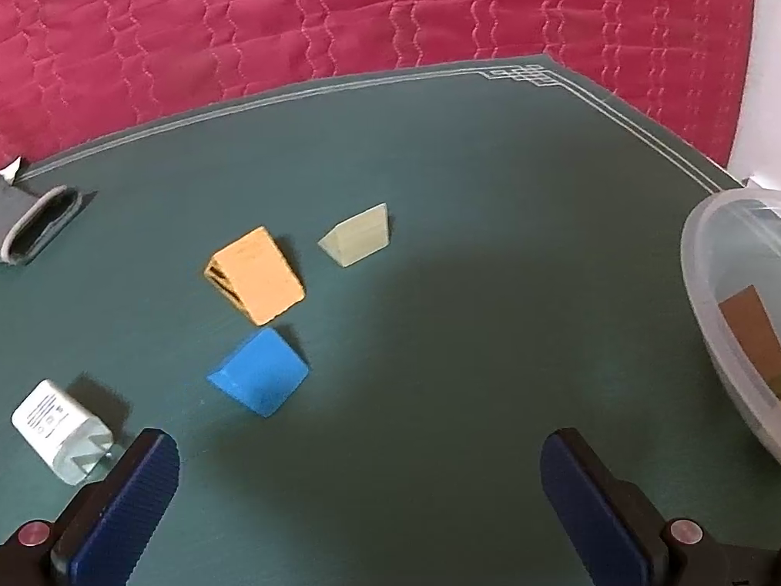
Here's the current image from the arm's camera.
Q1. To grab the white charger located at 62,432 from the side while staying clear of the blue block located at 258,373, approach from its left or right side, camera's view?
A1. Left.

Q2. In a re-render with exponential distance fog, which would show weaker contrast, the tan block located at 356,236 or the white charger located at 62,432?
A2. The tan block.

Q3. Which half of the picture would contain the white charger located at 62,432, right or left, after a flip that keeps the top and bottom edges where they are?
A3. Right.

Q4. If you read the image row by row starting at the top edge, which of the orange block located at 256,274 or the white charger located at 62,432 comes up first?
A4. The orange block.

